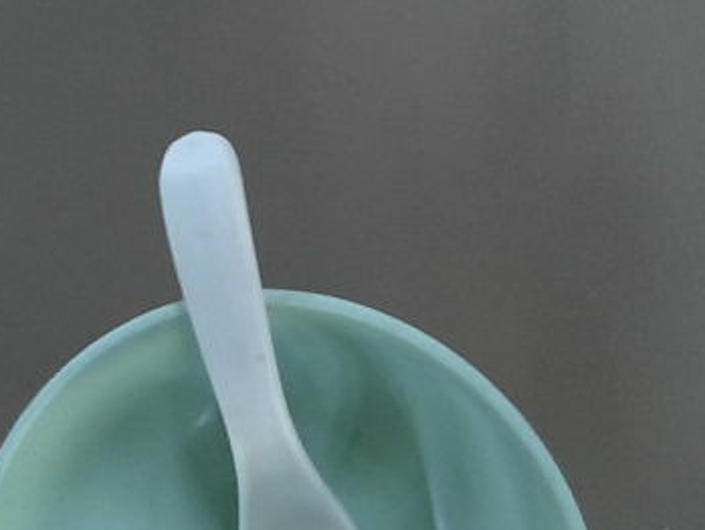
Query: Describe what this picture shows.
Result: A white spoon rests in a pale green bowl, with its handle sticking out over the rim, against a plain grey-brown surface.
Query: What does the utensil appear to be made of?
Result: White plastic or ceramic
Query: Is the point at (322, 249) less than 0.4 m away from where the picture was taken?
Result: Yes
